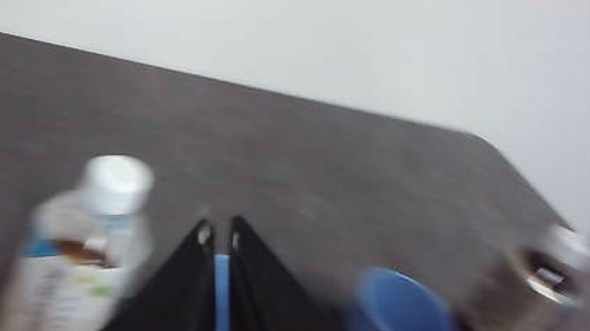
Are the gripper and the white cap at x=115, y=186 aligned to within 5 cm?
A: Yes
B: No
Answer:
B
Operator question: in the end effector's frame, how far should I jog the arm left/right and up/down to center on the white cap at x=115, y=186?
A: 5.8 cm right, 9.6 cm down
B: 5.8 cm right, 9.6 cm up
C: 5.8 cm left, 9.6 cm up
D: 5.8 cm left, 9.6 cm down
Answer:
D
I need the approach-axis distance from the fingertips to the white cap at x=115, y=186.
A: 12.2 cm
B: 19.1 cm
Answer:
B
